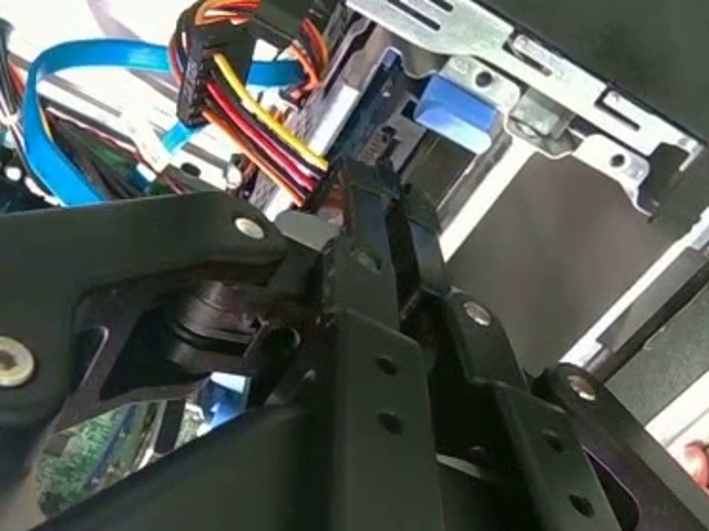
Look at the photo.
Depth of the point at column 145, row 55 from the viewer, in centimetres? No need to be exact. Approximately 19 centimetres.
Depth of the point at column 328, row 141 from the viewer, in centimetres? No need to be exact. Approximately 18 centimetres.
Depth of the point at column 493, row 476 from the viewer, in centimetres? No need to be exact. Approximately 10 centimetres.
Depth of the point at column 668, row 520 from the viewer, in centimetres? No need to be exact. Approximately 11 centimetres.
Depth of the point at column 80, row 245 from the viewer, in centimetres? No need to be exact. Approximately 9 centimetres.
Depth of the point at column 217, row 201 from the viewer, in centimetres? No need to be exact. Approximately 11 centimetres.
